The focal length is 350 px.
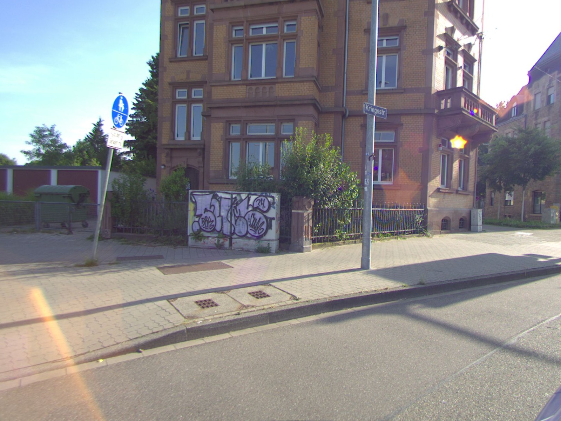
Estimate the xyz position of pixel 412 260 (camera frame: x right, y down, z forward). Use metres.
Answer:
(2.91, 1.07, 7.53)

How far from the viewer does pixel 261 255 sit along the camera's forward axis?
7782mm

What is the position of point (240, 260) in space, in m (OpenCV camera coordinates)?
(-0.80, 0.98, 7.10)

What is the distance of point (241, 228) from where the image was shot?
8.57 meters

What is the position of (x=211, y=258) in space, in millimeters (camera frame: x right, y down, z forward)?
(-1424, 953, 7281)

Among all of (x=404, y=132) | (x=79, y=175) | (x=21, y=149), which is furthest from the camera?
(x=21, y=149)

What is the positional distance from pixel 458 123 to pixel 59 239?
13.9 meters

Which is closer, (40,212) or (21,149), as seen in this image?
(40,212)

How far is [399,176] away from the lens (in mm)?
13606

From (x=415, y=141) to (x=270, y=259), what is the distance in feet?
29.4

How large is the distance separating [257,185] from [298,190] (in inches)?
44.9

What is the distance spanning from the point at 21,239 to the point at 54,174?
1002 centimetres

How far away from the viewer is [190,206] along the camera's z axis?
8947mm

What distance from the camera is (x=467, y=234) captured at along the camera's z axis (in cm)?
1376

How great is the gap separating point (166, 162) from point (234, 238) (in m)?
9.28

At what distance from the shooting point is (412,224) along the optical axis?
13041 mm

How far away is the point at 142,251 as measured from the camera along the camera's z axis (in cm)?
802

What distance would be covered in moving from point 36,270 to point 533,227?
21.5 metres

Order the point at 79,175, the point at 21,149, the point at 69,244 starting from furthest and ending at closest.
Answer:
the point at 21,149 → the point at 79,175 → the point at 69,244

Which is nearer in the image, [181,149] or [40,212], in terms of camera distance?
[40,212]

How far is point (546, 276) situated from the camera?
708 centimetres

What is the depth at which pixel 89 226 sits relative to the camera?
505 inches

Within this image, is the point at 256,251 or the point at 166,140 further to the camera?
the point at 166,140
